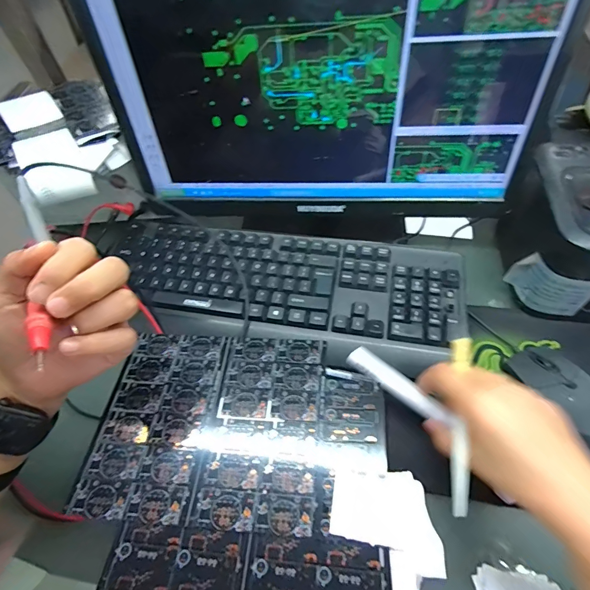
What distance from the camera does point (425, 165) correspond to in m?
0.41

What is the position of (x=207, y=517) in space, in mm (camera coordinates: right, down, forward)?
(-56, 141, 239)

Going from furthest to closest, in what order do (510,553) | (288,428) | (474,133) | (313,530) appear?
(474,133) → (510,553) → (288,428) → (313,530)

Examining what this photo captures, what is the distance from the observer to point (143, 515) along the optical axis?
0.24 m

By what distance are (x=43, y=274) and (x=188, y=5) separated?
0.27 metres

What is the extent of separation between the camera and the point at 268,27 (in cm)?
33.2

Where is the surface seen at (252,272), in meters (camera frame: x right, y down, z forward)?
(-0.051, -0.027, 0.450)

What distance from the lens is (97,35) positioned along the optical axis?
346 mm

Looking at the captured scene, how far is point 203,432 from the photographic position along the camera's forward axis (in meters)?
0.27

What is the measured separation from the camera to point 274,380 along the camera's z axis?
0.30 m

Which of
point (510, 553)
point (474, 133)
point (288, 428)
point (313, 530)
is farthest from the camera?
point (474, 133)

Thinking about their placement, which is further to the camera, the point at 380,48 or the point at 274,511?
the point at 380,48

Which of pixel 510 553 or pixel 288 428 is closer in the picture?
pixel 288 428

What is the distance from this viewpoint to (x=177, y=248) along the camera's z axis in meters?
0.48

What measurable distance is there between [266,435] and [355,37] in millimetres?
340

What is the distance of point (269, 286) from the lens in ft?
1.44

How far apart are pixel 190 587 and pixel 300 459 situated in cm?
9.4

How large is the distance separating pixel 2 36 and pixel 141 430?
2.72m

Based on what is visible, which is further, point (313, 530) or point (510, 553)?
point (510, 553)

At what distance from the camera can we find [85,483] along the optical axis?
254mm

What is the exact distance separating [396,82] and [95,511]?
420mm

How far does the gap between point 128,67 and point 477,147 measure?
358 millimetres

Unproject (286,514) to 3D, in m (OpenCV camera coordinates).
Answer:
(-0.005, 0.139, 0.238)
